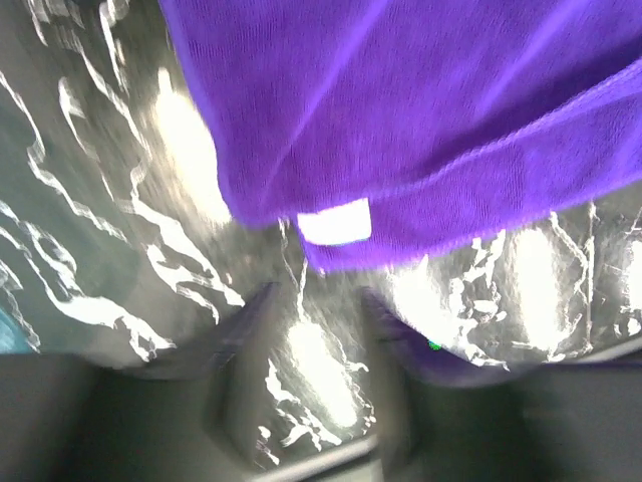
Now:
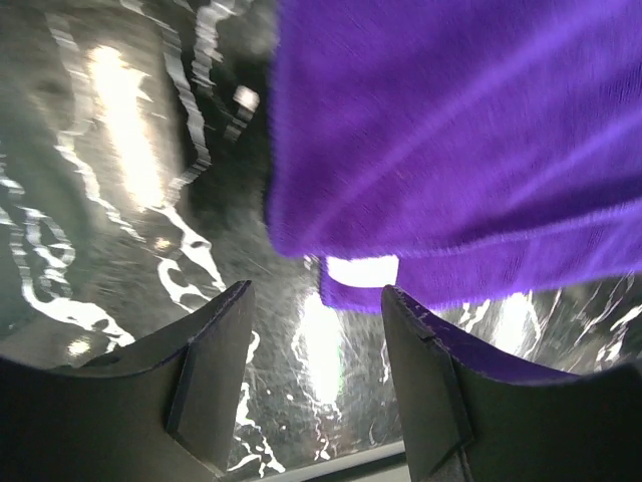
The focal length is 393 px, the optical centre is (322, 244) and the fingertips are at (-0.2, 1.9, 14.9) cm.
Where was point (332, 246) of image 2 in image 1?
[293, 203]
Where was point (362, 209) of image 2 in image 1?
[309, 160]
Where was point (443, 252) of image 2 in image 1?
[416, 185]
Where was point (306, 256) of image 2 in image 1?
[279, 218]
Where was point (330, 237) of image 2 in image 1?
[287, 195]
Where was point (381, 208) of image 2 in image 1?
[328, 154]
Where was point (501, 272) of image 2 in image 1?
[502, 197]
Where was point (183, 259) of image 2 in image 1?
[166, 249]
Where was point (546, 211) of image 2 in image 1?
[524, 112]
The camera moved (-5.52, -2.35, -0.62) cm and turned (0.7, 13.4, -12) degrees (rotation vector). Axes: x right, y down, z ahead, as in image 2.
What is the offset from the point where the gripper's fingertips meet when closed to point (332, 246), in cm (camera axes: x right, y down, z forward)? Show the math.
Same point in image 1: (293, 203)
Lens distortion: small
With the camera's turn undone = (293, 203) rotated by (-0.7, -13.4, 12) degrees = (207, 191)
Shift in x = 207 - 332 = -125 px
Pixels from centre = 207 - 322 = -115 px
Depth = (focal length * move right - pixels from centre * move ahead) / shift = (393 * (-5.52) - (-115) * (-0.62)) / (-125) = (-2169.36 - 71.3) / (-125) = -2240.66 / (-125) = 17.9 cm
Right of the camera = (x - centre x) * depth / focal length = (332 - 322) * 17.9 / 393 = 0.5 cm
Down from the camera = (y - centre y) * depth / focal length = (246 - 244) * 17.9 / 393 = 0.1 cm
Offset = (right, down, depth) - fingertips = (0.5, 0.1, 17.9) - (-0.2, 1.9, 14.9) = (0.7, -1.8, 3.0) cm
Would closing now pinch that exact spot? no
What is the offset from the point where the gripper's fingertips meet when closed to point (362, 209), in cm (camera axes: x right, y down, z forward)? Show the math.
Same point in image 1: (309, 160)
Lens distortion: small
With the camera's turn undone = (309, 160) rotated by (-0.7, -13.4, 12) degrees = (234, 152)
Shift in x = 234 - 362 = -128 px
Pixels from centre = 234 - 322 = -88 px
Depth = (focal length * move right - pixels from centre * move ahead) / shift = (393 * (-5.52) - (-88) * (-0.62)) / (-128) = (-2169.36 - 54.56) / (-128) = -2223.92 / (-128) = 17.4 cm
Right of the camera = (x - centre x) * depth / focal length = (362 - 322) * 17.4 / 393 = 1.8 cm
Down from the camera = (y - centre y) * depth / focal length = (209 - 244) * 17.4 / 393 = -1.5 cm
Offset = (right, down, depth) - fingertips = (1.8, -1.5, 17.4) - (-0.2, 1.9, 14.9) = (2.0, -3.4, 2.5) cm
Would closing now pinch that exact spot? no
